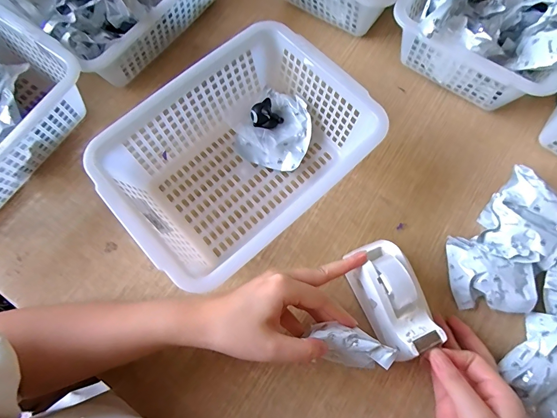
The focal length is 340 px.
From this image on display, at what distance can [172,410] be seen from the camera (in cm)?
33.6

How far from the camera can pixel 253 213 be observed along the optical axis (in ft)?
1.293

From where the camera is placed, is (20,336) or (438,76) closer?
(20,336)

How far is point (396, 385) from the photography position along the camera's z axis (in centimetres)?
34.3

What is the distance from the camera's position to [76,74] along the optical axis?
14.24 inches

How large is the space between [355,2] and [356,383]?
43.9 centimetres

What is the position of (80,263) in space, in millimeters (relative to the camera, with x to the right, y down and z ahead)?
(-229, 63, 385)

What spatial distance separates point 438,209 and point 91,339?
38.5 centimetres

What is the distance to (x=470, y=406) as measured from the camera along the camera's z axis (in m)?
0.262

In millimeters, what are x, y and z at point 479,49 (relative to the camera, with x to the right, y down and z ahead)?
(214, -170, 360)

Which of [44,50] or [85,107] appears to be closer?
[44,50]

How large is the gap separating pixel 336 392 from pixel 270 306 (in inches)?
5.51

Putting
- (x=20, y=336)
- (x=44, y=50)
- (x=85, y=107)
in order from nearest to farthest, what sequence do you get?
(x=20, y=336) < (x=44, y=50) < (x=85, y=107)

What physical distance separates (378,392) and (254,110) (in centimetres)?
33.7

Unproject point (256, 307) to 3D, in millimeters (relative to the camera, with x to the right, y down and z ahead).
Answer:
(-18, 80, 275)

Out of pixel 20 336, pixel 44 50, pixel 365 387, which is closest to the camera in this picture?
pixel 20 336

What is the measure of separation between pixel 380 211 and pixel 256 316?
0.206m

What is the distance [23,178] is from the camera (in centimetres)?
40.5

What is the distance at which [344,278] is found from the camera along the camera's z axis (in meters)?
0.375

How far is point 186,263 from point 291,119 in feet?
0.710

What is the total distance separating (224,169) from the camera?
16.21 inches

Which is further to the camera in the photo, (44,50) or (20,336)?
(44,50)

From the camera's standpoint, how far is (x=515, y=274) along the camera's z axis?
0.350 metres
